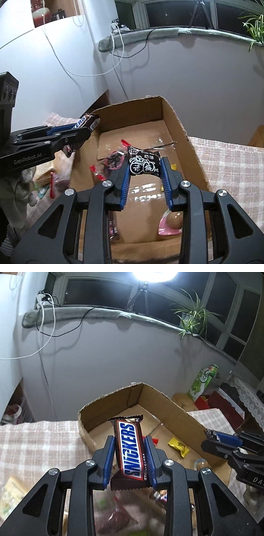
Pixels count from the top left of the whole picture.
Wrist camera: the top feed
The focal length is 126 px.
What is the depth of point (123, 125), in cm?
28.1
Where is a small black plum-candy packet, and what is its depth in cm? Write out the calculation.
Pixel: (144, 163)
Endpoints: (129, 160), (160, 163)
Size in the image = sqrt((160 - 129)^2 + (163 - 160)^2) = 31 px
Real size ≈ 2.9 cm
Distance from the camera = focal length * real size / size in the image = 126 * 2.9 / 31 = 11.8 cm
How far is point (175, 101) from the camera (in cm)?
63.4
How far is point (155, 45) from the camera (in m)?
0.459
